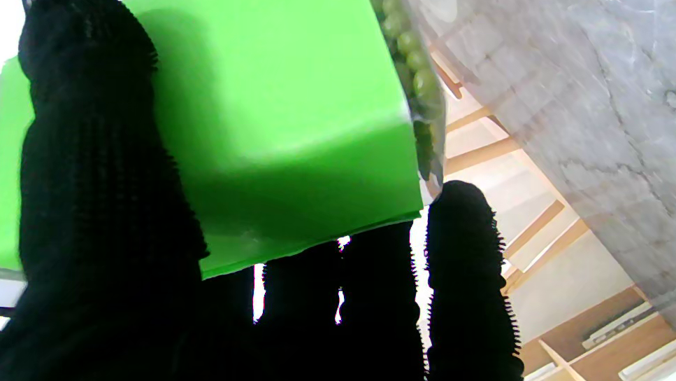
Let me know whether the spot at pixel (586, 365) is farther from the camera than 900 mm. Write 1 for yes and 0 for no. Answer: 0
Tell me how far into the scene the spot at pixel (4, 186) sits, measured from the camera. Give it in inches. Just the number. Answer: 3
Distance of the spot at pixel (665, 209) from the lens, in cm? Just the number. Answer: 29
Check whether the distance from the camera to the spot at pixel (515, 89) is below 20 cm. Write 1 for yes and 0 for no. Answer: 0
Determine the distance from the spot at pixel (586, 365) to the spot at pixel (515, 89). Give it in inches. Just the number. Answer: 11
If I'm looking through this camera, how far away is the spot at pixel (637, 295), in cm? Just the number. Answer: 42
